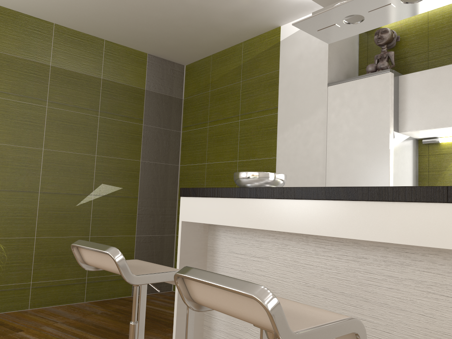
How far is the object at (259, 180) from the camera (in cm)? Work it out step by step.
Edges: (233, 179), (286, 179)
Physical span ≈ 31.2 cm
Span in pixels = 286 − 233 = 53 px
Focal length ≈ 390 px
Depth = focal length × physical span / span in pixels = 390 × 31.2 / 53 = 229.6 cm
